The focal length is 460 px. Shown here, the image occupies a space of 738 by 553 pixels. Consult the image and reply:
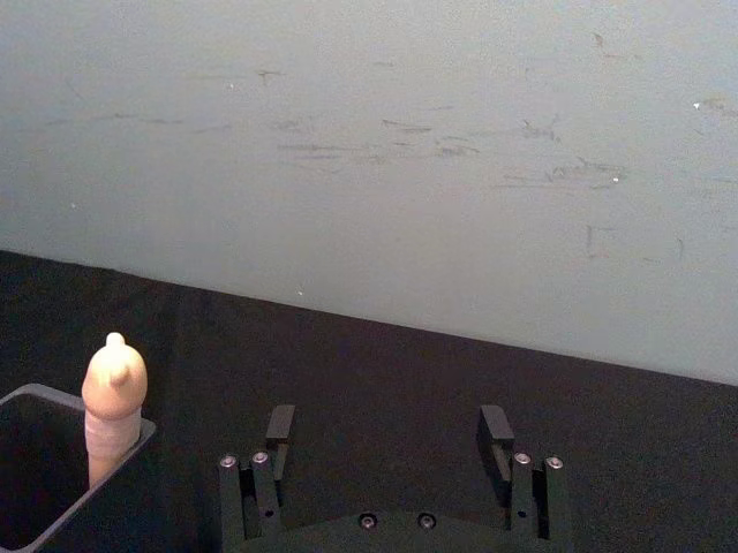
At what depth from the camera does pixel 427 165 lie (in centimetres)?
36.2

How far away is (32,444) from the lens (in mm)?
173

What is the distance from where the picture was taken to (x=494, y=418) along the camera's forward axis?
0.512 ft

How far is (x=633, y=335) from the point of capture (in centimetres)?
36.6

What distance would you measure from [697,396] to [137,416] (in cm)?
37.4

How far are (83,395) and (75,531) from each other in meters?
0.04

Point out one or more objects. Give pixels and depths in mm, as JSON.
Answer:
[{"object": "holder", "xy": [35, 485], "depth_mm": 179}, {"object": "spoon handle", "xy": [113, 398], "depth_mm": 127}]

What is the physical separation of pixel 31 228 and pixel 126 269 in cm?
14.6

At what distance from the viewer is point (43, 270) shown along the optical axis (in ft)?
1.77

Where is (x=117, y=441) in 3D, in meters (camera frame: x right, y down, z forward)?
(-0.075, 0.050, 0.136)

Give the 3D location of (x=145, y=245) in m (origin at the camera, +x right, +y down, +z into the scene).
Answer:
(-0.248, -0.035, 0.508)

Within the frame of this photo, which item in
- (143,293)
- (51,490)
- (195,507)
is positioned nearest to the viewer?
(51,490)

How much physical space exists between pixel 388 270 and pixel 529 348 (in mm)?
144

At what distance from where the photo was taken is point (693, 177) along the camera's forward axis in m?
0.30

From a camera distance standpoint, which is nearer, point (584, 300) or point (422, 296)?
point (584, 300)

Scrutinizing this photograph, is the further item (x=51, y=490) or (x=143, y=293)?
(x=143, y=293)

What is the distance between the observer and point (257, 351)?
38.9 centimetres

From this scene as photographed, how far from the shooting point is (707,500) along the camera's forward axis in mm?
266
